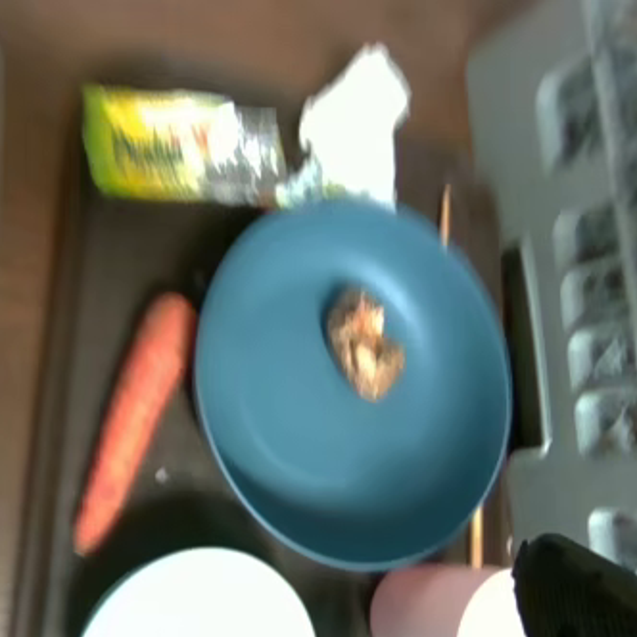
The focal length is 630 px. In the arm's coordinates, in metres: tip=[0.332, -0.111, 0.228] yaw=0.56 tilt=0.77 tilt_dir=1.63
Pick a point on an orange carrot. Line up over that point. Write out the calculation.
Orange carrot: pixel (160, 352)
Spot straight below the gripper: (23, 501)
Gap right in the picture ~ 0.058 m
Gap up in the picture ~ 0.074 m
Picture right, in the arm's axes = (cos(yaw), sin(yaw)) = (cos(0.56), sin(0.56)) = (0.847, 0.531)
Picture up, in the arm's axes = (-sin(yaw), cos(yaw)) = (-0.531, 0.847)
Move = gap right * picture right + gap up * picture up = 0.058 * (0.847, 0.531) + 0.074 * (-0.531, 0.847) = (0.010, 0.093) m
New position = tip + move = (0.332, -0.111) + (0.010, 0.093) = (0.342, -0.018) m
Length of the move = sqrt(0.010**2 + 0.093**2) = 0.094 m
Lined up already (within 0.02 m)? 0.094 >= 0.02, so no
